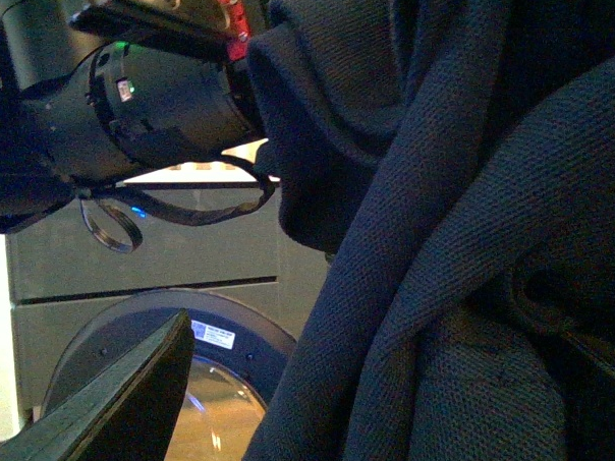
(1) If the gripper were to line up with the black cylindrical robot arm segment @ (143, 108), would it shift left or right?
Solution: The answer is left.
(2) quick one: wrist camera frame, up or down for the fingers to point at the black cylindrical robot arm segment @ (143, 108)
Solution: Head up to aim at the black cylindrical robot arm segment @ (143, 108).
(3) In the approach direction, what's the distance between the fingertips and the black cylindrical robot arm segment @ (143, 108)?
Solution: It's 0.060 m.
